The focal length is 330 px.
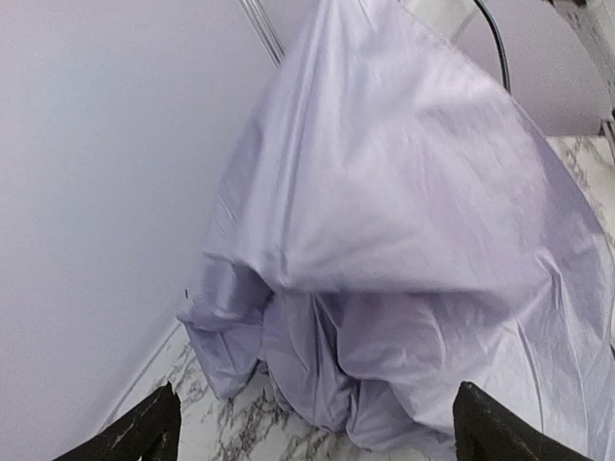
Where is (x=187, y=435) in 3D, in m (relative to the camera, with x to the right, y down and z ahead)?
(-0.174, 0.294, 0.388)

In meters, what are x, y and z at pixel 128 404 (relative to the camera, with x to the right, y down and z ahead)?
(-0.334, 0.320, 0.488)

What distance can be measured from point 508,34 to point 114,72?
2.499 ft

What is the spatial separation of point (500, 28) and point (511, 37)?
27 millimetres

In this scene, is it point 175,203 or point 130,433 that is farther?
point 175,203

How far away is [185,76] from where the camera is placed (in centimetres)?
62.7

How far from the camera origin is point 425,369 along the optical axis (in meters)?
0.182

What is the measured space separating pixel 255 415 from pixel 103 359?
35.3 cm

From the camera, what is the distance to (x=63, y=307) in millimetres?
463

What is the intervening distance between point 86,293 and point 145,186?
0.763 ft

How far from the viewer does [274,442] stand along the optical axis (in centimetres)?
33.4

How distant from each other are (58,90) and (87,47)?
0.105 m

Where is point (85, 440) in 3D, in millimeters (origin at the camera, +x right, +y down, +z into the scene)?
(-447, 414, 456)

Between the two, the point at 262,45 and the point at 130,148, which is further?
the point at 262,45

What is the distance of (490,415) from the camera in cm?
6.7

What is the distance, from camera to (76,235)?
19.10 inches

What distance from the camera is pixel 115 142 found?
0.531m

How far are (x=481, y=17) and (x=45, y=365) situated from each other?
3.397ft

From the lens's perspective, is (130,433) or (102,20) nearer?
(130,433)

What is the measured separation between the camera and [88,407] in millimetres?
476

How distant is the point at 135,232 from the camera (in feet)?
1.873

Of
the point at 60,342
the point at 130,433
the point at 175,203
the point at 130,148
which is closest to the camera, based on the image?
the point at 130,433

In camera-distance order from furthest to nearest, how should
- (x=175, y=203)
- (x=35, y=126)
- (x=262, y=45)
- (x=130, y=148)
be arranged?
(x=262, y=45), (x=175, y=203), (x=130, y=148), (x=35, y=126)
